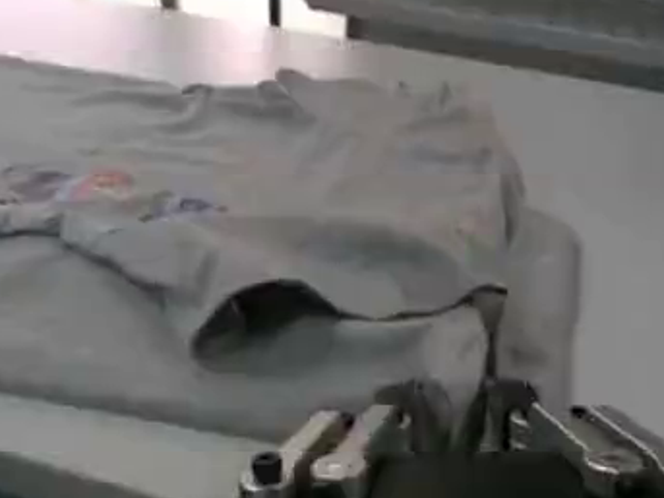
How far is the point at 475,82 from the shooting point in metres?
0.632

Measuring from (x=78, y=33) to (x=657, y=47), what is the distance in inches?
36.60

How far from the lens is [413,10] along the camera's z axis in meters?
1.207

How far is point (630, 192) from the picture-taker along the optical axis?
429 mm

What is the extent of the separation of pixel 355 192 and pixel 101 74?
1.004 feet

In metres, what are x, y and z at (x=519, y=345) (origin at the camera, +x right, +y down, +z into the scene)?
(0.085, 0.044, 0.280)

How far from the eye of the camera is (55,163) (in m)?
0.422

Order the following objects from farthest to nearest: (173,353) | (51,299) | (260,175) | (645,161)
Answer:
(645,161), (260,175), (51,299), (173,353)

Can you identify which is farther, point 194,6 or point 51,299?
point 194,6

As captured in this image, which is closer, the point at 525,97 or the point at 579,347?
the point at 579,347

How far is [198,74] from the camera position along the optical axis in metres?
0.606

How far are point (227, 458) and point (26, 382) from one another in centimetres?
8.9

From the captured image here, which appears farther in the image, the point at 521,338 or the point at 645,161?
the point at 645,161

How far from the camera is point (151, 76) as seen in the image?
1.948ft

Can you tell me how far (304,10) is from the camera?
1.897 meters

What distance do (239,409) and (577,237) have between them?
22.9 cm

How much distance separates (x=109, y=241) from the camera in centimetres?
32.0

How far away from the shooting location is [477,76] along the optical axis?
651mm

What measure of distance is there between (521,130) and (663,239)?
0.586 ft

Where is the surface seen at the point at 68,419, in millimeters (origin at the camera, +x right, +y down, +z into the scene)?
(-96, 63, 255)

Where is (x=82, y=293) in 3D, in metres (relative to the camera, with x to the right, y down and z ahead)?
(-0.111, 0.020, 0.312)

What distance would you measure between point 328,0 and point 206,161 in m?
0.956

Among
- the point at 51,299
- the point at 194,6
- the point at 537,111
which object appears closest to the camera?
the point at 51,299
